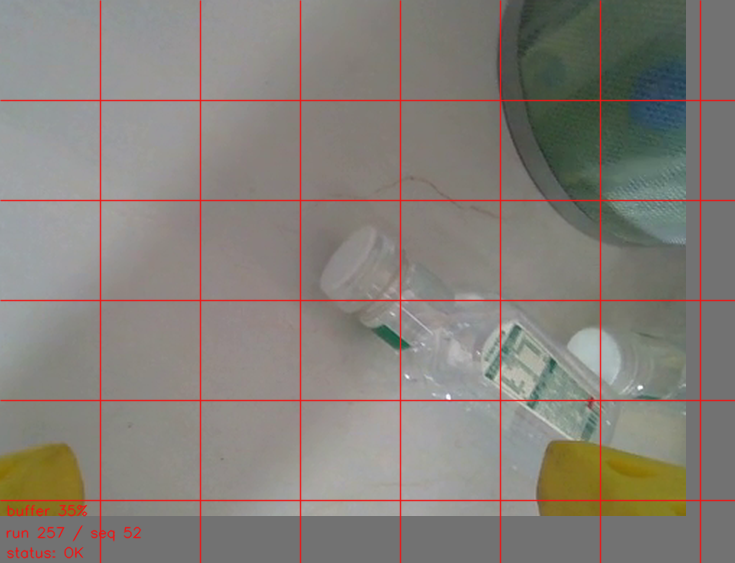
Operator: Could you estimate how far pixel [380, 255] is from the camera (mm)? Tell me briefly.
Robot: 259 mm, roughly.
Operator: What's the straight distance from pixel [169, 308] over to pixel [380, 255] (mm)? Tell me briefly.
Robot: 99 mm or so.
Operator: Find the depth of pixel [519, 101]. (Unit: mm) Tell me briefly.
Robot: Its depth is about 361 mm.
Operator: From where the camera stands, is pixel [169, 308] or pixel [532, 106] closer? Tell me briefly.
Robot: Pixel [169, 308] sits closer.
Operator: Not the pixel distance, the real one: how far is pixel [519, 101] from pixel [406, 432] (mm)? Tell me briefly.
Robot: I get 211 mm.
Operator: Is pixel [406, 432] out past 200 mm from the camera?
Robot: Yes.
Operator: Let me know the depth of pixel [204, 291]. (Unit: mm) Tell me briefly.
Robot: About 262 mm.
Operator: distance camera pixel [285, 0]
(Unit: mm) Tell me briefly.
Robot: Depth: 301 mm.
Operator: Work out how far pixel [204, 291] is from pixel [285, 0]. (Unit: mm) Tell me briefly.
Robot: Looks like 161 mm.
